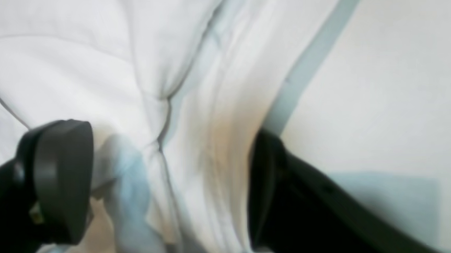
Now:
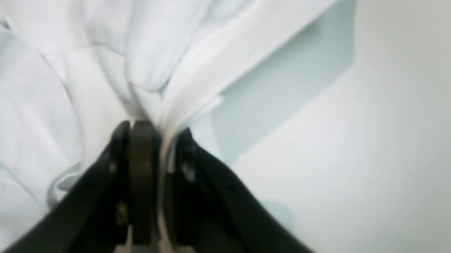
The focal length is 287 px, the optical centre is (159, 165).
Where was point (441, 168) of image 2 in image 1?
out of view
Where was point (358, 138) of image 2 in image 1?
[415, 70]
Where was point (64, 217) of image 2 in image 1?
on the gripper
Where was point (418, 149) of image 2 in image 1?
out of view
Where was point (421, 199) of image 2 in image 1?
out of view
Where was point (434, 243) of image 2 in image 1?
out of view
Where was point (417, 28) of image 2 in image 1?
out of view
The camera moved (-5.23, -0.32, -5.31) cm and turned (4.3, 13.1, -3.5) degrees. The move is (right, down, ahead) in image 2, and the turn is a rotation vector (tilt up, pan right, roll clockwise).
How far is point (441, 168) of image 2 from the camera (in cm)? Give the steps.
In image 1: out of view, so can't triangulate
Estimated depth ≈ 15.2 cm
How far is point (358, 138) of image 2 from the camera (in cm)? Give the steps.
In image 1: (415, 70)
Lens distortion: small
Corrected for the turn = (415, 70) rotated by (-4.3, -13.1, 3.5) degrees = (316, 117)
Disparity in x = 316 - 358 = -42 px
Pixels from centre = 316 - 159 = 157 px
Depth = (focal length * move right - pixels from centre * move ahead) / disparity = (287 * (-5.23) - 157 * (-5.31)) / (-42) = (-1501.01 - (-833.67)) / (-42) = -667.34 / (-42) = 15.9 cm
